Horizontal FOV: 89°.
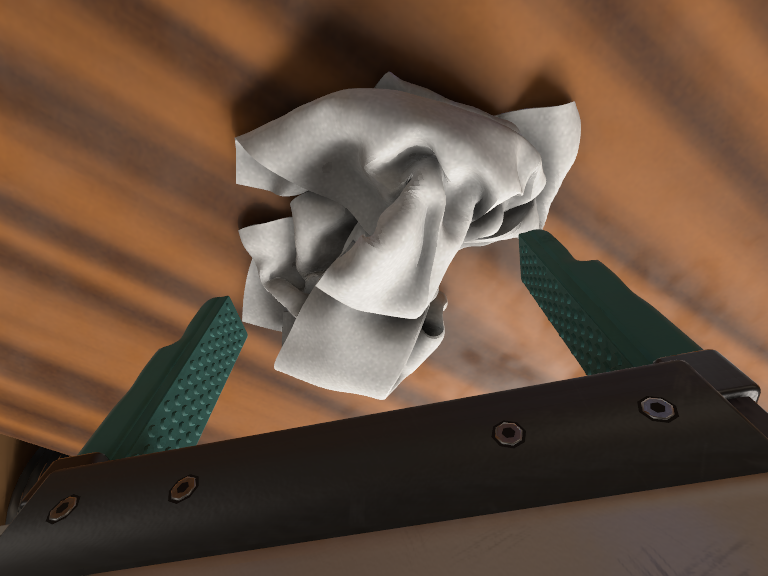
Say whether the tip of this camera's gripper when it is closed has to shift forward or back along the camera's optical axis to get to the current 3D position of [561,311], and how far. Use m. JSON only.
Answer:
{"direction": "back", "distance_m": 0.040}

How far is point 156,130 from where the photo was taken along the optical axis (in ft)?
0.607

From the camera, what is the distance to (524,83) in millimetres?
178

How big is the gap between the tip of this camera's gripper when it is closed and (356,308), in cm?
3.4

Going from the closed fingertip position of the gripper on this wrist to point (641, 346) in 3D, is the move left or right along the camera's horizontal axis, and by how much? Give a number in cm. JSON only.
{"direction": "right", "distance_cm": 5.7}

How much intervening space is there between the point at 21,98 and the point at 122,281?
9.5cm

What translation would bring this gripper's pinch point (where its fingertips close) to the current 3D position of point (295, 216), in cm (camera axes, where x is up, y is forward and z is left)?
(3.5, 4.1, 4.0)

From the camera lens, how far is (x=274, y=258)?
20.9cm

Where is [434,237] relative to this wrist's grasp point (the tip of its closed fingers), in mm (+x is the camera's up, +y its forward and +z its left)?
(21, 15, -25)

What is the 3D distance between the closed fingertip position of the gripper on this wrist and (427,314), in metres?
0.066

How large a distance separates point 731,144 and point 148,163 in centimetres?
28.6

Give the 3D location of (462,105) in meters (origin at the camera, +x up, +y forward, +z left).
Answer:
(0.081, 0.174, -0.035)

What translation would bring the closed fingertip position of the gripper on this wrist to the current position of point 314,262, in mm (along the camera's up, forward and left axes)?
(13, 55, 33)

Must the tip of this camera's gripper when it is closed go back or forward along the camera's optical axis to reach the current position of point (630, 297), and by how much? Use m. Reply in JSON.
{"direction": "back", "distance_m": 0.056}

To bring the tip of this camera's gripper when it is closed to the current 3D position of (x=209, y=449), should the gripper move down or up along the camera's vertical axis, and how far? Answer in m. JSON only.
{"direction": "down", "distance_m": 0.028}

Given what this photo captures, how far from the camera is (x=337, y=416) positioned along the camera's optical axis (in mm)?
281

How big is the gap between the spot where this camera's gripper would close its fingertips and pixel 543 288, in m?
0.061

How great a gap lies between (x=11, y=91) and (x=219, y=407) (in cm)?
20.4

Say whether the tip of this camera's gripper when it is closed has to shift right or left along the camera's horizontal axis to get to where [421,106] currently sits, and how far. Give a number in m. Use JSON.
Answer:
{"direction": "right", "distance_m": 0.018}

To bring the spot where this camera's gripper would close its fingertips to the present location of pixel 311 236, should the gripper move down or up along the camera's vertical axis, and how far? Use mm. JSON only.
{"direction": "up", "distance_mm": 25}
